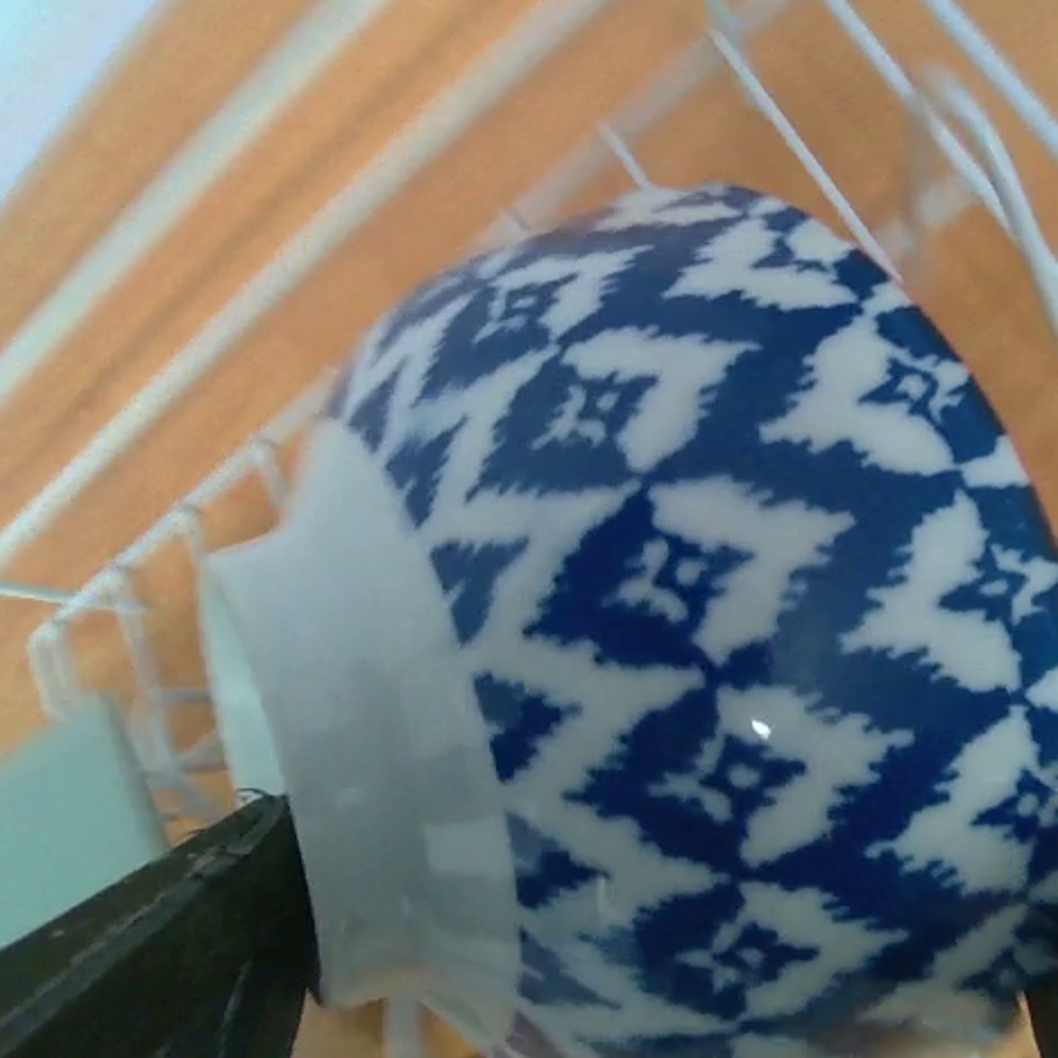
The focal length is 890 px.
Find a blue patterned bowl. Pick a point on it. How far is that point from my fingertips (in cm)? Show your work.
Where the fingertips would meet: pixel (667, 851), depth ≈ 9.5 cm
Blue patterned bowl: pixel (710, 780), depth ≈ 6.9 cm
Forward = object depth − fingertip depth = 6.9 − 9.5 = -2.6 cm
Right of the fingertips ≈ 0.3 cm
Down from the fingertips ≈ -1.5 cm
Distance = √(forward² + right² + down²) = √((-2.6)² + 0.3² + (-1.5)²) = 3.0 cm
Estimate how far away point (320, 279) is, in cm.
26.1
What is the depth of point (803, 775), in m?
0.069
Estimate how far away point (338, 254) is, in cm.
25.9
